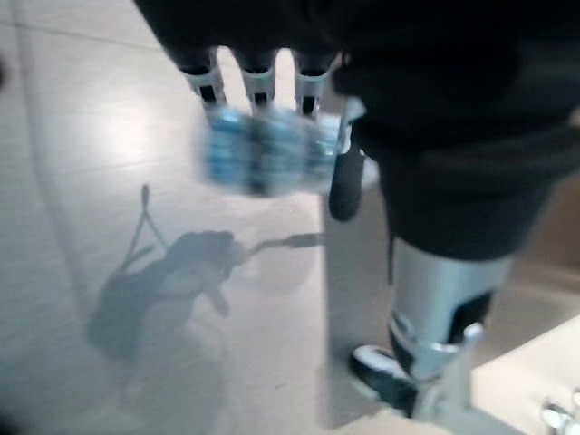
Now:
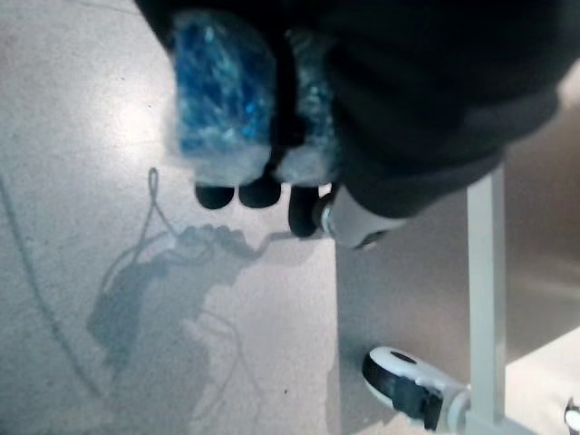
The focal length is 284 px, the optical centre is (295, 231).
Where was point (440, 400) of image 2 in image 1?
[415, 392]
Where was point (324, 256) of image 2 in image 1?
[314, 261]
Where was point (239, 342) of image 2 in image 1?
[234, 342]
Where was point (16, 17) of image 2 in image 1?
[29, 50]
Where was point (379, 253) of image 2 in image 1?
[363, 258]
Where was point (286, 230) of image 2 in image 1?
[279, 237]
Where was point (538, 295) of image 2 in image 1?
[516, 295]
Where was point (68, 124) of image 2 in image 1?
[78, 147]
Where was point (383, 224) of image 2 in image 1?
moved
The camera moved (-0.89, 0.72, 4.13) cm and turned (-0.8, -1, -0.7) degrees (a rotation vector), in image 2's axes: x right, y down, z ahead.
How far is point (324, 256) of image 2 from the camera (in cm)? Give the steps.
Same point in image 1: (314, 261)
Lens distortion: small
With the camera's turn undone = (314, 261) rotated by (0.8, 1, 0.7) degrees = (319, 257)
Disparity in x = 319 − 324 = -5 px, too small to triangulate
Depth by eye ≈ 47.8 cm
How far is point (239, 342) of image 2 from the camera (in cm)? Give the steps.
Same point in image 1: (234, 342)
Lens distortion: small
With the camera's turn undone = (234, 342) rotated by (0.8, 1, 0.7) degrees = (238, 336)
Disparity in y = 336 − 342 = -6 px, too small to triangulate
Depth by eye ≈ 41.7 cm
